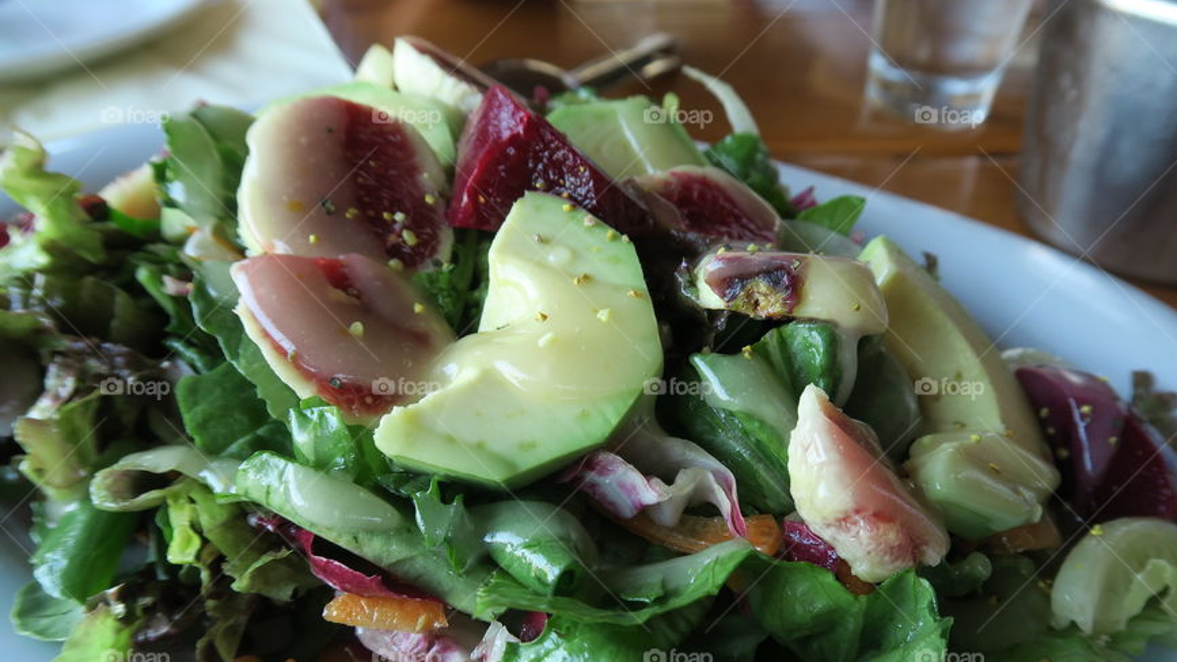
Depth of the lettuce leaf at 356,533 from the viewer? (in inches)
The lettuce leaf at 356,533 sits about 10.4 inches away.

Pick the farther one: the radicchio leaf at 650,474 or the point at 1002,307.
The point at 1002,307 is the more distant one.

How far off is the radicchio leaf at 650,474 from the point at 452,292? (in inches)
I get 2.4 inches.

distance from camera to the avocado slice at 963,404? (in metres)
0.299 metres.

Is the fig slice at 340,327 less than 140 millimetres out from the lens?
No.

